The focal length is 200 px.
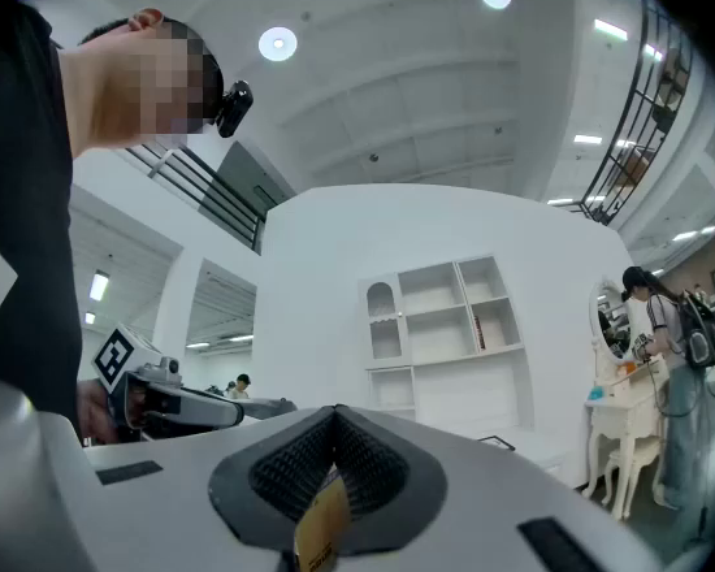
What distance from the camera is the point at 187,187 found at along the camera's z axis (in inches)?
67.85

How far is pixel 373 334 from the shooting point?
4.224 ft

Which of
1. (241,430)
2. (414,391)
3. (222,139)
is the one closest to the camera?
(241,430)

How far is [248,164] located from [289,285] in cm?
274.0

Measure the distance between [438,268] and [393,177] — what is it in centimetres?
391.7

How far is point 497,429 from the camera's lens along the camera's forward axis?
0.972 metres

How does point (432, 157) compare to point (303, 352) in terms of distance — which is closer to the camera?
point (303, 352)

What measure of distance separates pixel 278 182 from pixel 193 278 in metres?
2.996

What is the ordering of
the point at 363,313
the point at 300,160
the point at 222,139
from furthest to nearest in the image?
the point at 300,160, the point at 222,139, the point at 363,313

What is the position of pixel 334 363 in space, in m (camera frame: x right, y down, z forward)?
(-0.180, 0.632, 1.516)

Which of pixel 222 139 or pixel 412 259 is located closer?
pixel 412 259

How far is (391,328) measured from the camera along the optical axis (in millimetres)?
1275

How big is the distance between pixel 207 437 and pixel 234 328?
13.883 feet

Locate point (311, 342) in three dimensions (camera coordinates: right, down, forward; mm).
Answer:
(-408, 503, 1664)

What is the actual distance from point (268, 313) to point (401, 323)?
145.2 centimetres

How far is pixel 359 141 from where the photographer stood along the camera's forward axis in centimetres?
368.6

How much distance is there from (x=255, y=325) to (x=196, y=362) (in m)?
4.188

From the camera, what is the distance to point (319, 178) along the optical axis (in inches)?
170.87

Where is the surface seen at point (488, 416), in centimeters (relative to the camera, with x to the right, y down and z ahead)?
(90.5, 84.6, 103.9)

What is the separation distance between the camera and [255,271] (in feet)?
7.298

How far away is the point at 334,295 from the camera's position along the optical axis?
178.0 centimetres

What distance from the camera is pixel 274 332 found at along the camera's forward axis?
185.2 centimetres

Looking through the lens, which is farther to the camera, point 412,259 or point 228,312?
point 228,312
